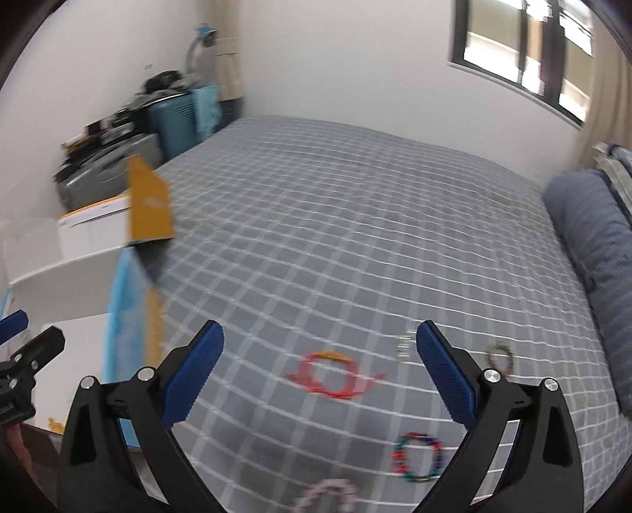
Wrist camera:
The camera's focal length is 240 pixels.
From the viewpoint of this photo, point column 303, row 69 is 857mm away.
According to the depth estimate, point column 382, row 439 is 203mm from the camera.
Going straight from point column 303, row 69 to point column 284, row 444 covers 1240mm.
